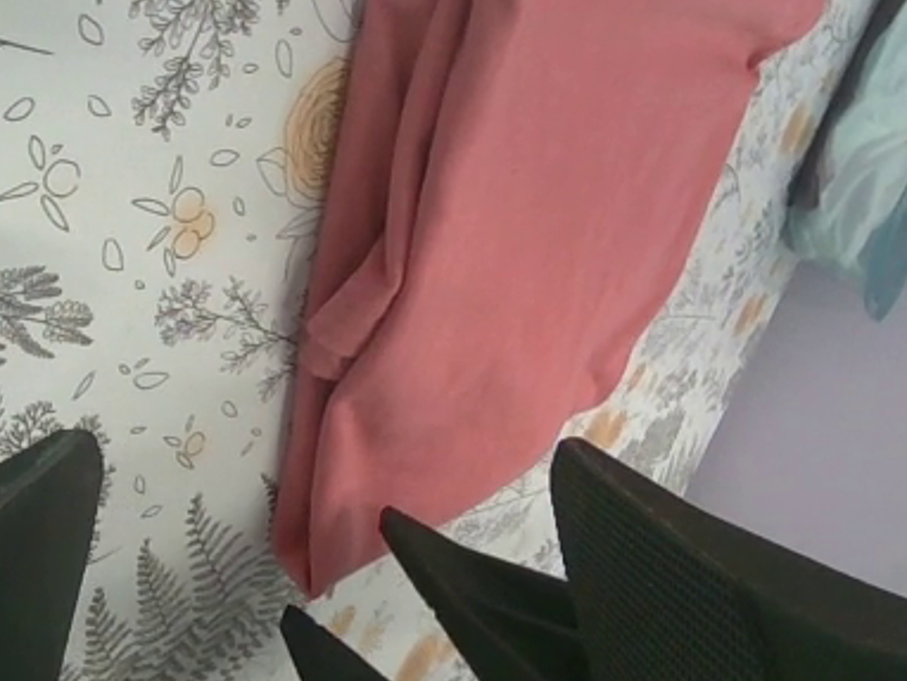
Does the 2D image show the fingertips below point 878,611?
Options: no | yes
no
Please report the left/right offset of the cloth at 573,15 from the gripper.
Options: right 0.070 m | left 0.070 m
right 0.070 m
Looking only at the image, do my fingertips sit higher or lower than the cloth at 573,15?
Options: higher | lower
lower
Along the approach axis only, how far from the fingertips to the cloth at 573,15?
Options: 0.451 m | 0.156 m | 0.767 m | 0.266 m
0.156 m
